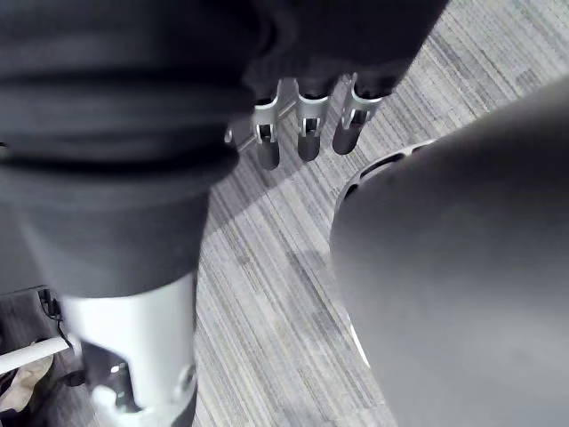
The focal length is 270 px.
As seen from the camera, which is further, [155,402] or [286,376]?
[286,376]

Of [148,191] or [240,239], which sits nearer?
[148,191]

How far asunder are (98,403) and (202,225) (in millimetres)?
83

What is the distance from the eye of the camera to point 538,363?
0.253ft

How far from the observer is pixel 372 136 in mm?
665

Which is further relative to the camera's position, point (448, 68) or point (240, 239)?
point (240, 239)

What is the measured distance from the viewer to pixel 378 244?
0.133 metres

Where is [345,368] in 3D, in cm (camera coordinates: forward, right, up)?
(68.0, 17.1, -37.0)

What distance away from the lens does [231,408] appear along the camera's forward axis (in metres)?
0.823

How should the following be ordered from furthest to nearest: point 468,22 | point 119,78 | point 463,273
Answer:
point 468,22
point 463,273
point 119,78

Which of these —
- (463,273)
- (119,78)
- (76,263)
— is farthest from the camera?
(463,273)

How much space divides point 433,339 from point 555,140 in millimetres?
78

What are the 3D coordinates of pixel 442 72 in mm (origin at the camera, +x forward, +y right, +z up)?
(603, 368, 336)

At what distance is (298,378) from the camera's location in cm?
73.3

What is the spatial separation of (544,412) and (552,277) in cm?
4.1

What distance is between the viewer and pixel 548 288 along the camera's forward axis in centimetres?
7.5

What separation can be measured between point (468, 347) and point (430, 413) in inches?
1.45

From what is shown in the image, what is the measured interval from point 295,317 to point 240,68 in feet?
2.467

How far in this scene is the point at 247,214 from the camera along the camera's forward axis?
0.816 metres

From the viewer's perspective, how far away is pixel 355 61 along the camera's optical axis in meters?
0.062

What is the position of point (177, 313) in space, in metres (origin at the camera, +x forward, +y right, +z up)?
(0.094, -0.035, -0.032)

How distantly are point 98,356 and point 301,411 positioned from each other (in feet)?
2.623

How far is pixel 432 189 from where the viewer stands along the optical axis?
0.380 feet
